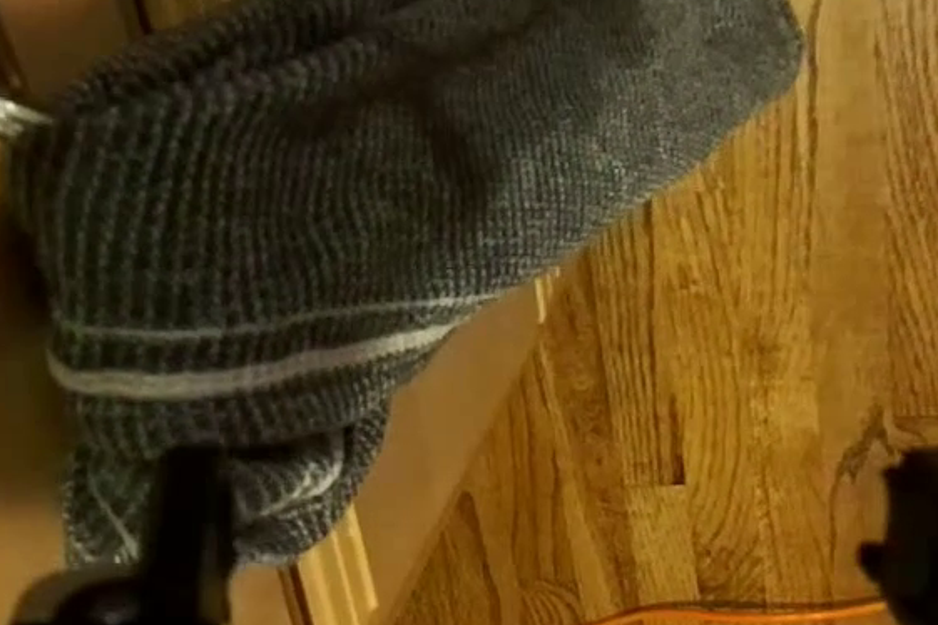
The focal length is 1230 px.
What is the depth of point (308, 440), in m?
0.251
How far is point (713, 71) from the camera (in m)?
0.430
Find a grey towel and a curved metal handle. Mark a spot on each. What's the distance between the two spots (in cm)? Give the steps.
Grey towel: at (351, 152), depth ≈ 25.9 cm
Curved metal handle: at (10, 116), depth ≈ 22.7 cm
Difference in the image plane ≈ 6.4 cm
Depth difference = 25.9 - 22.7 = 3.2 cm
Total distance = sqrt(difference in the image plane^2 + depth difference^2) = sqrt(6.4^2 + 3.2^2) = 7.2 cm
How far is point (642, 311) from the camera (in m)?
1.093
